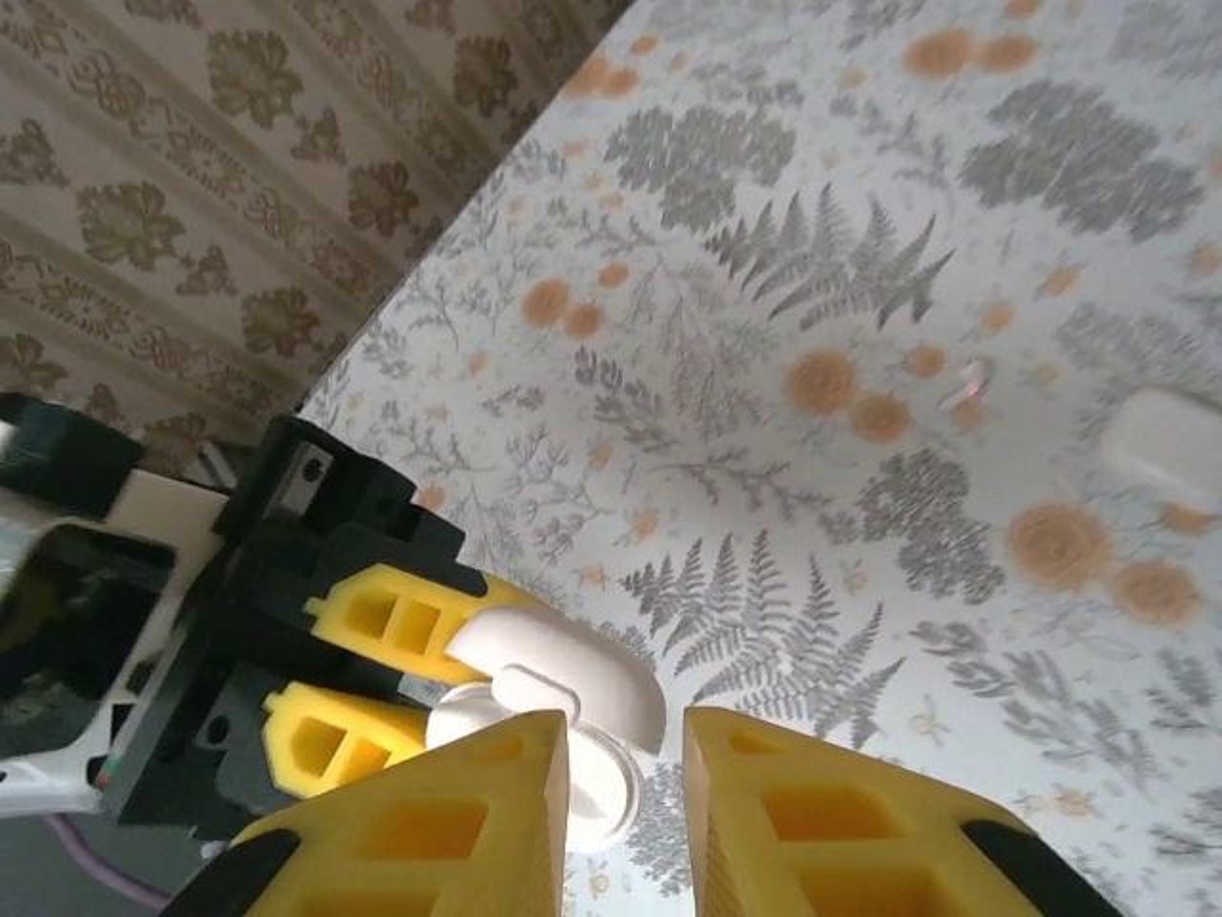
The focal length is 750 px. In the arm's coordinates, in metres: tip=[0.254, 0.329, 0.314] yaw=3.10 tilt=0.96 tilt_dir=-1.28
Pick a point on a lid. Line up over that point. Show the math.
Lid: at (545, 660)
Going straight down, the gripper lands at: (904, 789)
Gap right in the picture ~ -0.029 m
Gap up in the picture ~ 0.018 m
Picture right, in the arm's axes = (cos(yaw), sin(yaw)) = (cos(3.10), sin(3.10)) = (-0.999, 0.042)
Picture up, in the arm's axes = (-sin(yaw), cos(yaw)) = (-0.042, -0.999)
Move = gap right * picture right + gap up * picture up = -0.029 * (-0.999, 0.042) + 0.018 * (-0.042, -0.999) = (0.028, -0.019) m
New position = tip + move = (0.254, 0.329) + (0.028, -0.019) = (0.282, 0.310) m
Length of the move = sqrt(0.028**2 + (-0.019)**2) = 0.034 m
Lined up to begin with (within 0.02 m)? 0.034 >= 0.02, so no
